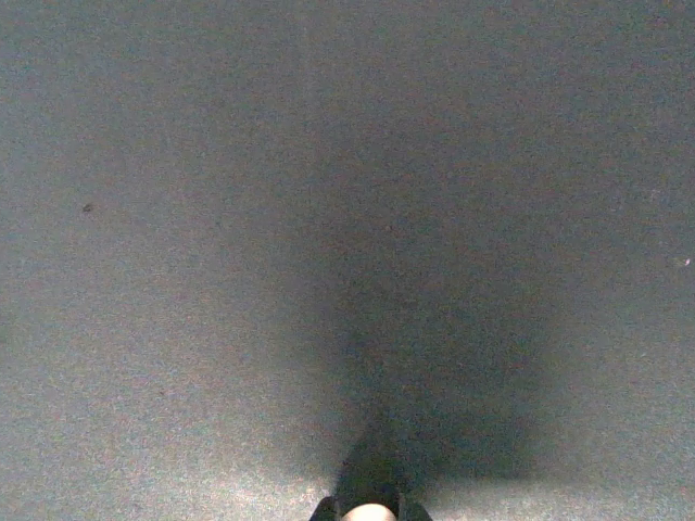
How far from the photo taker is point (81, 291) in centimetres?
11.8

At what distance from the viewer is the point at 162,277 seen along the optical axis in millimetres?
115

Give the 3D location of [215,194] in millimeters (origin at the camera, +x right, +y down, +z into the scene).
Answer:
(-31, -15, 112)

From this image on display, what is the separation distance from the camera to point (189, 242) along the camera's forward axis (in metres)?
0.11

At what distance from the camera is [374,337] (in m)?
0.11

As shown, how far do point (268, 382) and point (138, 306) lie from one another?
0.122 feet

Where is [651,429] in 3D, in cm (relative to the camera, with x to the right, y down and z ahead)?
(6.7, 3.7, 10.1)

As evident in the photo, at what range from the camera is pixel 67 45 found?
115 mm

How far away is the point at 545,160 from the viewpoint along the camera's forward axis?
0.333ft

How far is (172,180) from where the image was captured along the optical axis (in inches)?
4.45

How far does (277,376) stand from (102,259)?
5.2 cm

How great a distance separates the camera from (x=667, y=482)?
101mm

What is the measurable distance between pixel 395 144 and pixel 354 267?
0.03 m

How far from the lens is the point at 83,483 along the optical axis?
0.12 m

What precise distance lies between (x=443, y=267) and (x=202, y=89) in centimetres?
7.0

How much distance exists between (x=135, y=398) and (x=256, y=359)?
3.3cm

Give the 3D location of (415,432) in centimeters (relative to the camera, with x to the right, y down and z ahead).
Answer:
(1.6, 4.0, 10.8)

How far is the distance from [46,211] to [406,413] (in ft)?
0.33
